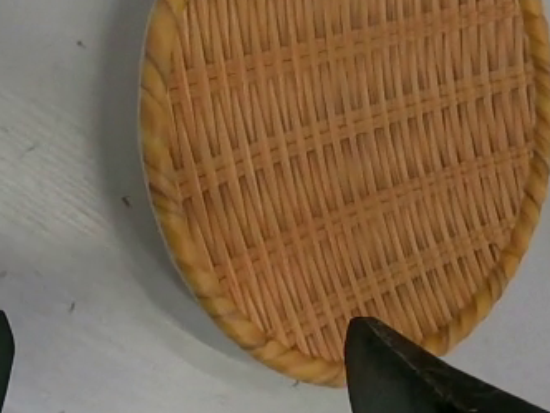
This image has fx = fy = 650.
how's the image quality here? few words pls Soft and a bit grainy
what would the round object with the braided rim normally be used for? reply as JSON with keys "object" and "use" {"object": "round woven plate or tray", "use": "holding or serving food and small items"}
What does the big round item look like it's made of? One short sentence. It looks like woven wicker or rattan, or plastic made to look like it.
Compare the depth of pixel [280, 231] and pixel [439, 272]. Which is farther? pixel [439, 272]
how far pixel [280, 231] from the woven orange plate seen at [352, 118] 4.9 cm
